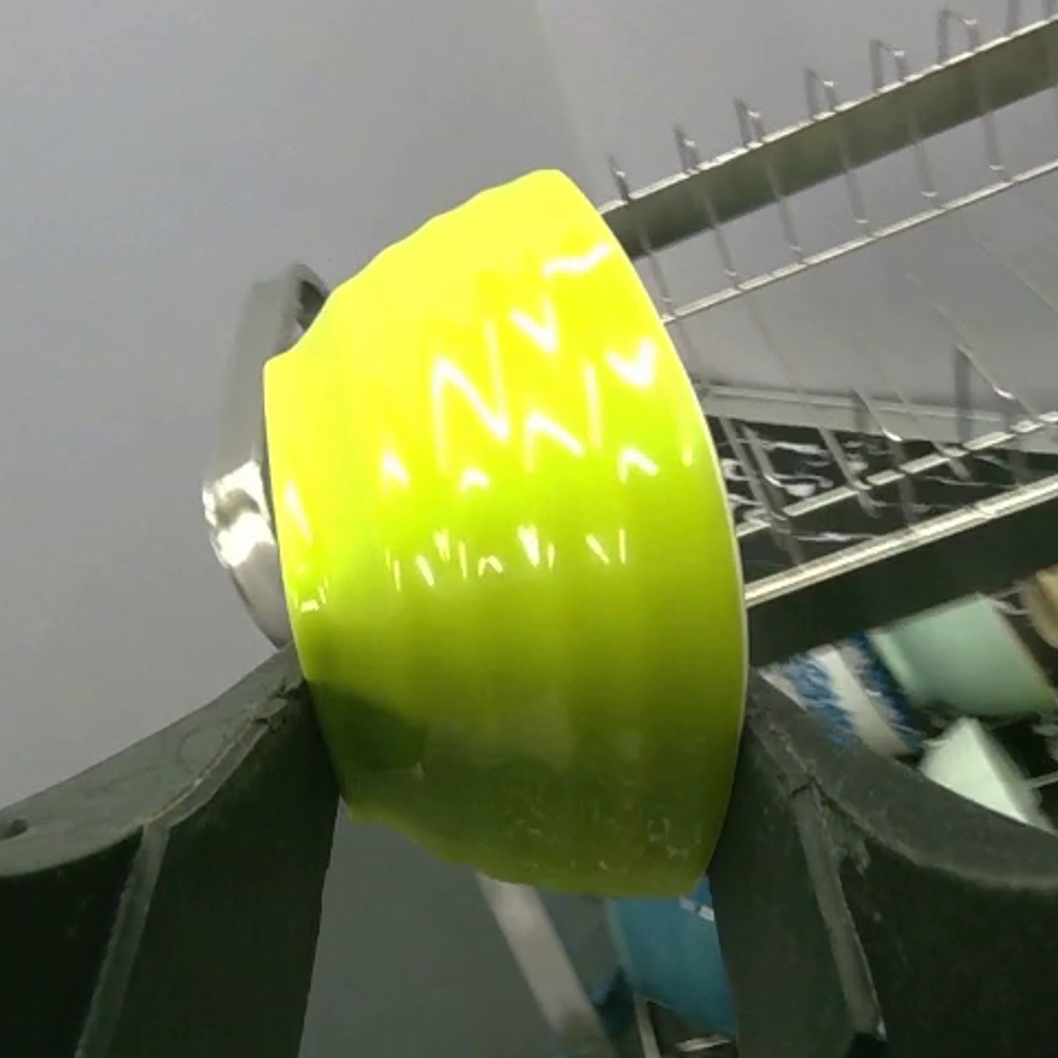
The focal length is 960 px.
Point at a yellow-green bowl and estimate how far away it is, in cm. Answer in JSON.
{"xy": [508, 552], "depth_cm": 10.5}
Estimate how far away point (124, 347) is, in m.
0.571
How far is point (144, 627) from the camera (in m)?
0.605
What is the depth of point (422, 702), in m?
0.111
